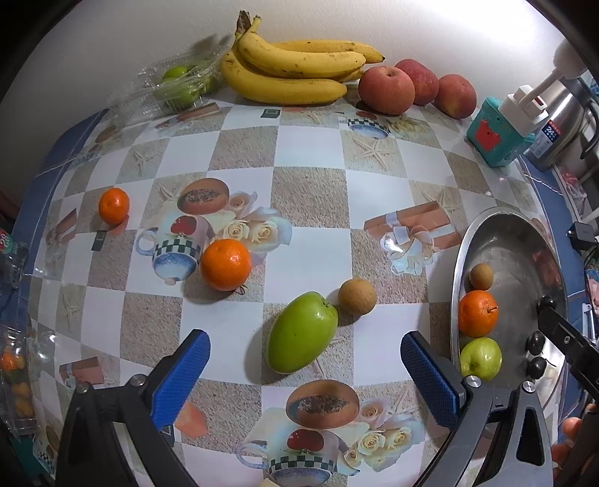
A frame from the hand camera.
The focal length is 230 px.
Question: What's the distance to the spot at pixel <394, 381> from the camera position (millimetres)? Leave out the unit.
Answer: 149

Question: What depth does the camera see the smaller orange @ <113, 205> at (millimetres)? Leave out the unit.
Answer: 161

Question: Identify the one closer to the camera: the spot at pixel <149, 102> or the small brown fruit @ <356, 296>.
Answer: small brown fruit @ <356, 296>

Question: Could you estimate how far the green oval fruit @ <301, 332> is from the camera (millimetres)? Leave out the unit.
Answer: 129

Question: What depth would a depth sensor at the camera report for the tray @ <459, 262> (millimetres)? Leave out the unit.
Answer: 145

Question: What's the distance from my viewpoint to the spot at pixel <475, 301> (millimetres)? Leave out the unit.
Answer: 141

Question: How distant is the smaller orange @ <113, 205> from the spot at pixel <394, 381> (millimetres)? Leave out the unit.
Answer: 293

